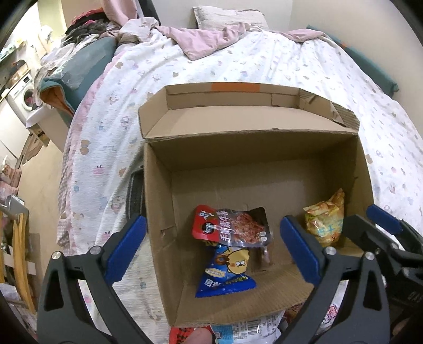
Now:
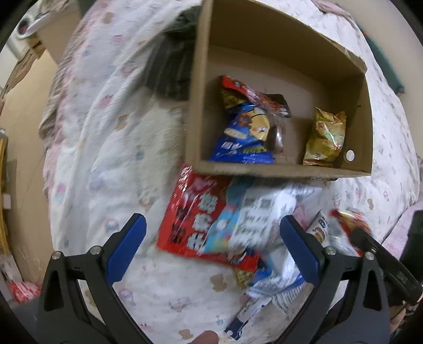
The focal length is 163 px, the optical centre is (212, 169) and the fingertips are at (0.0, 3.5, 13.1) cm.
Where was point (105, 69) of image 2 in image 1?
[98, 203]
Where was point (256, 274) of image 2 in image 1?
out of view
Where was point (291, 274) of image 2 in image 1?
out of view
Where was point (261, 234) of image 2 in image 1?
out of view
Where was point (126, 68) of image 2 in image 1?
[114, 203]
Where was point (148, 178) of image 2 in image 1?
[153, 302]
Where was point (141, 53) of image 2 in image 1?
[123, 186]
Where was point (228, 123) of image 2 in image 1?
[208, 260]
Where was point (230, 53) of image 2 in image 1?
[200, 175]
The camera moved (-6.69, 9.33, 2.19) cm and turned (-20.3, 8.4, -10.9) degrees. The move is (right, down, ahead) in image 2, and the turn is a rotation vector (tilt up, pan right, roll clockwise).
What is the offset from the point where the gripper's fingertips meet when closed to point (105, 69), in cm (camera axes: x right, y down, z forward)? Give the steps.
Match in image 1: (98, 203)
Lens distortion: too large to triangulate
Depth ≈ 17.2 cm
Right of the camera ≈ -16.2 cm
Down from the camera ≈ -15.2 cm
Offset = (right, down, depth) − fingertips = (-16.2, -15.2, 17.2) − (0.0, 3.5, 13.1) = (-16.2, -18.7, 4.1) cm
Between the fingers? no
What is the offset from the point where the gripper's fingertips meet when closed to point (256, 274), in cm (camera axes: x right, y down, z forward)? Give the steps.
Match in image 1: out of view, so can't triangulate
Depth ≈ 14.7 cm
Right of the camera ≈ 4.7 cm
Down from the camera ≈ 11.4 cm
Offset = (right, down, depth) − fingertips = (4.7, 11.4, 14.7) − (0.0, 3.5, 13.1) = (4.7, 7.9, 1.6) cm
Between the fingers? no
